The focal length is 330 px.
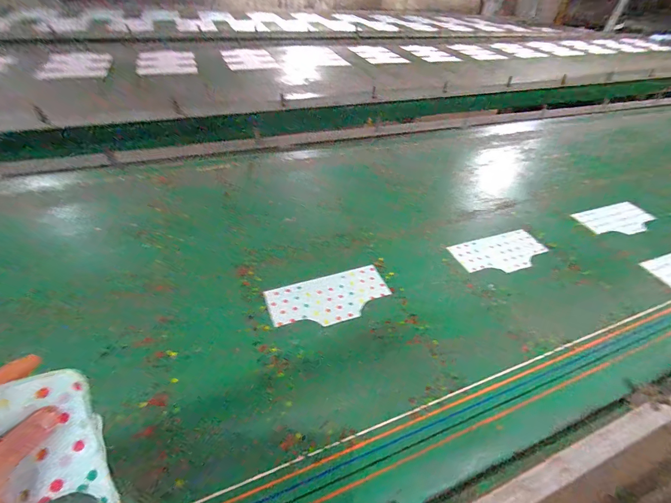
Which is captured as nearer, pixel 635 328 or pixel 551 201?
pixel 635 328

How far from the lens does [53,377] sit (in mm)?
331

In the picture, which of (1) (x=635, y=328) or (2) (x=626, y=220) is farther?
(2) (x=626, y=220)

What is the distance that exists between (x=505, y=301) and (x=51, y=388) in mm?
871

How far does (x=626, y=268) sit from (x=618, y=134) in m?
1.308

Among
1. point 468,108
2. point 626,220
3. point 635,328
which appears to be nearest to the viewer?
point 635,328

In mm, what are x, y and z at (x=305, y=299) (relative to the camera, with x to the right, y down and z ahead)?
(-74, 115, 780)

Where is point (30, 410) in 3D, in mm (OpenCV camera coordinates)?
(-296, 155, 316)

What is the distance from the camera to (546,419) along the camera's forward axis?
24.44 inches

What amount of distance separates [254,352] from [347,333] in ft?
0.660

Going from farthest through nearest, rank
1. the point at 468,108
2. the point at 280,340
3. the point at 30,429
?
the point at 468,108, the point at 280,340, the point at 30,429

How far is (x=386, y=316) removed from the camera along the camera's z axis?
0.758m

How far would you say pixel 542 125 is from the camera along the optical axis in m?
1.776

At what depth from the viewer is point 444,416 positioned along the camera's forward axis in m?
0.605

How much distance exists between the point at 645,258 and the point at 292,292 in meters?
1.104

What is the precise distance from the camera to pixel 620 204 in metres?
1.228

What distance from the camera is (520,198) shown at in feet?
4.074

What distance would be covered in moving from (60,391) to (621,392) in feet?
3.073

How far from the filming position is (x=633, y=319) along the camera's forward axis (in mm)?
811

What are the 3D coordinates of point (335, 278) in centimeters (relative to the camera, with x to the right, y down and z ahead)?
(-0.2, 7.0, 83.4)

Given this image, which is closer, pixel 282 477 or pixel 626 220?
pixel 282 477

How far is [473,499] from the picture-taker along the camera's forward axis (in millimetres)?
504

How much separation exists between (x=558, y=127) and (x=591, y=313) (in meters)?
1.484
